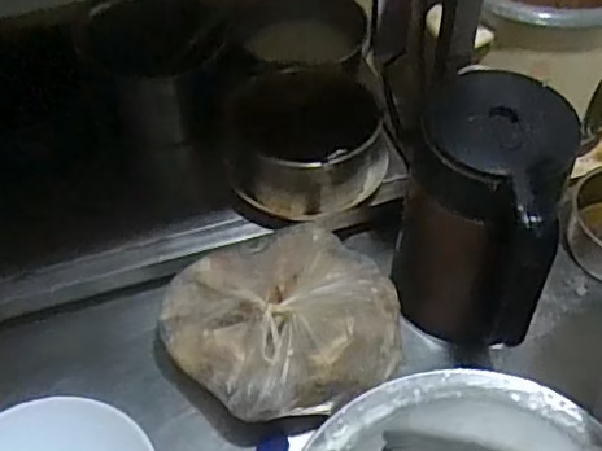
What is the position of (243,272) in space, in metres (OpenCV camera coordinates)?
(-0.053, 0.043, 0.692)

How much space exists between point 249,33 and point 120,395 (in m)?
0.441

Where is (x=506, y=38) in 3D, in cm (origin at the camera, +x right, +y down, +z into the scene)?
(21.2, -19.3, 77.1)

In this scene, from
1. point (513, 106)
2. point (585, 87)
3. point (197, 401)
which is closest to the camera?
point (513, 106)

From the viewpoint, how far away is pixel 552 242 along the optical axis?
0.575m

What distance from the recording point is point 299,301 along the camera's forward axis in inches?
25.38

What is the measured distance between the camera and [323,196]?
0.790 metres

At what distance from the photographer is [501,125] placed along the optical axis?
2.042ft

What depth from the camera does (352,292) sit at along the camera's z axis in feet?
2.110

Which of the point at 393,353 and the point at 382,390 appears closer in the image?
the point at 382,390

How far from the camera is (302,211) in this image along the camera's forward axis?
0.767 metres

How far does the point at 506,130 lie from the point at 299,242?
21.6cm

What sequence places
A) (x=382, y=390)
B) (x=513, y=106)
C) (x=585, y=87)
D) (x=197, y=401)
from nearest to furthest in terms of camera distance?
(x=382, y=390) < (x=513, y=106) < (x=197, y=401) < (x=585, y=87)

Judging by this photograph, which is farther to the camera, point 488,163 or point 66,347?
point 66,347

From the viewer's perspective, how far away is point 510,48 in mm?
776

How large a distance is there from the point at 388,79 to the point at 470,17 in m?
0.299

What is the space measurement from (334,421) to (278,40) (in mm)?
533

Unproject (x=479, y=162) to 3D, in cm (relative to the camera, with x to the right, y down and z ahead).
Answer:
(14.2, -5.0, 59.5)

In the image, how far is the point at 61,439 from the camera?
63.5 cm

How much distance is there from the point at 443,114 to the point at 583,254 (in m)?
0.295

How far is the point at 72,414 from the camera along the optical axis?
25.44 inches

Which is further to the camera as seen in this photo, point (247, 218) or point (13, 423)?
point (247, 218)

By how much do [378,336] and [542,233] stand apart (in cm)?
16.9
